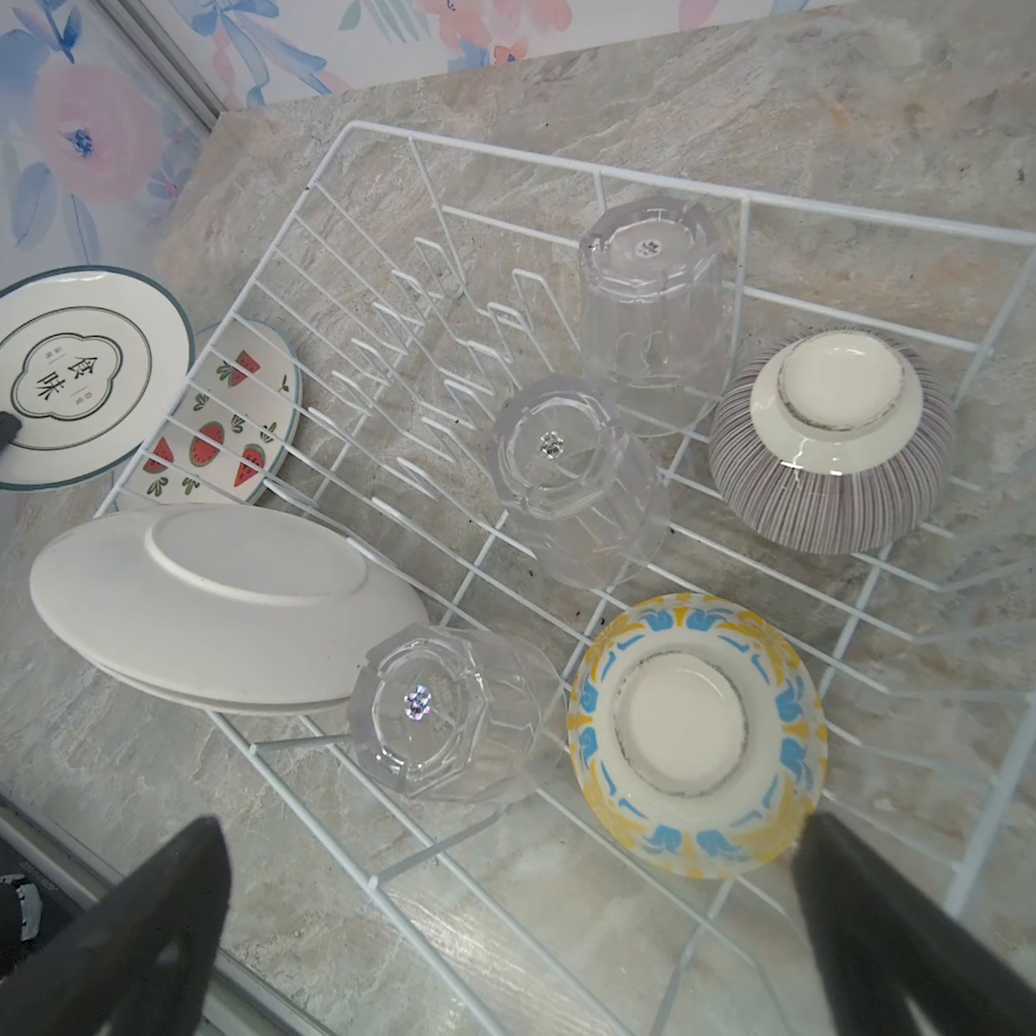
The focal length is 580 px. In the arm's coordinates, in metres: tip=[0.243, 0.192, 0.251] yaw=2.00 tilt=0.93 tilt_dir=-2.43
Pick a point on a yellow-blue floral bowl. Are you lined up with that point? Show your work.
Yellow-blue floral bowl: pixel (698, 731)
Spot straight below the gripper: (650, 812)
Error right in the picture ≈ 0.023 m
Error up in the picture ≈ 0.028 m
Picture right, in the arm's axes = (cos(yaw), sin(yaw)) = (cos(2.00), sin(2.00)) = (-0.416, 0.909)
Picture up, in the arm's axes = (-sin(yaw), cos(yaw)) = (-0.909, -0.416)
Move = error right * picture right + error up * picture up = 0.023 * (-0.416, 0.909) + 0.028 * (-0.909, -0.416) = (-0.035, 0.009) m
New position = tip + move = (0.243, 0.192) + (-0.035, 0.009) = (0.208, 0.201) m
Distance to move = sqrt((-0.035)^2 + 0.009^2) = 0.036 m
Lined up (within 0.02 m)? 0.036 >= 0.02, so no
